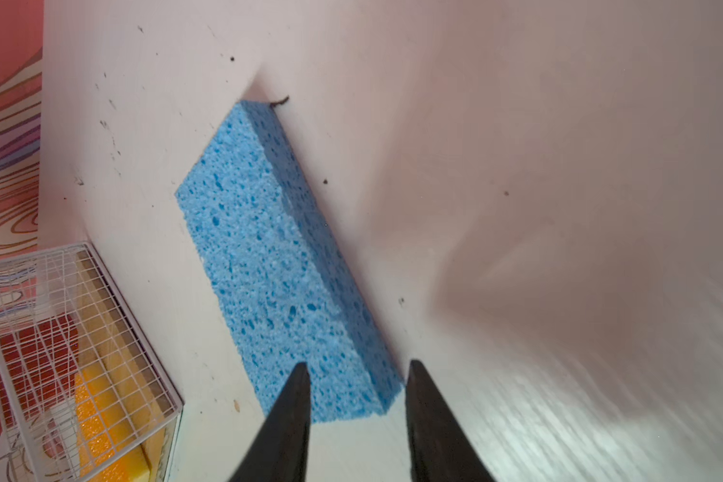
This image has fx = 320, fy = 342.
| the blue sponge @ [282, 283] range from camera | 13 cm. |
| max dimension of the blue sponge @ [282, 283] | 12 cm. |
| Euclidean the blue sponge @ [282, 283]–the yellow sponge @ [90, 391] | 31 cm. |
